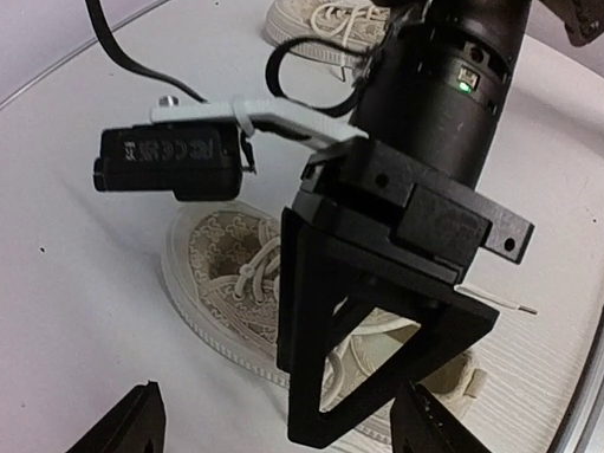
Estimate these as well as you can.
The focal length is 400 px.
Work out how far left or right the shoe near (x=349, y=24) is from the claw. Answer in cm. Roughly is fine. The horizontal offset in the image from the tool tip to the shoe near (x=349, y=24) is 7 centimetres right.
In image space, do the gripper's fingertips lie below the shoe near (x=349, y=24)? Yes.
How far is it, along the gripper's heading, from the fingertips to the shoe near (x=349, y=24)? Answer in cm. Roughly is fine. In the gripper's forward direction, the gap from the tips to the shoe near (x=349, y=24) measures 40 centimetres.
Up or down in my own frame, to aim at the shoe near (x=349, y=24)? Going by the hand-eye camera, the hand must shift toward the shoe near (x=349, y=24) up.
